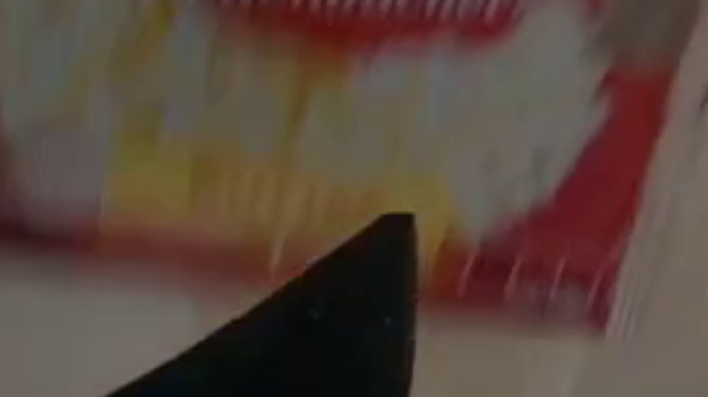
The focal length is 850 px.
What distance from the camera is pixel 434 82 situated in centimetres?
17.5

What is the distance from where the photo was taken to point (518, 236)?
0.194 meters

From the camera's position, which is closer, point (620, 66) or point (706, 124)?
point (620, 66)

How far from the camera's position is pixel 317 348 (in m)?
0.071

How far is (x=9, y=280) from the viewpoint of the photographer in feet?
0.595

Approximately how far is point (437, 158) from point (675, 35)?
6.8cm

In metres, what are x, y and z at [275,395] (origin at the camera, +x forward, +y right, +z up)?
(0.064, -0.005, -0.014)

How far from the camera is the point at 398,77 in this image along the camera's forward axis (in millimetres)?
173

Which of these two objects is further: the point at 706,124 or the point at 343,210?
the point at 706,124

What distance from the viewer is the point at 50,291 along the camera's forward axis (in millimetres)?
184

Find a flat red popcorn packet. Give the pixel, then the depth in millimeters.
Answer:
(218, 22), 161 millimeters

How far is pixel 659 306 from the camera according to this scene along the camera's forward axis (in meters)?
0.228

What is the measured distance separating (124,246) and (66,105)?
3.0 centimetres

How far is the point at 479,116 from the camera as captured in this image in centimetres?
18.0

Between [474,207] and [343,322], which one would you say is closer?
[343,322]

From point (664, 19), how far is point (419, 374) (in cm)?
10.5

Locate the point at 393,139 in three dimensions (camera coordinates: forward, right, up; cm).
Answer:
(17.7, 0.9, 1.2)
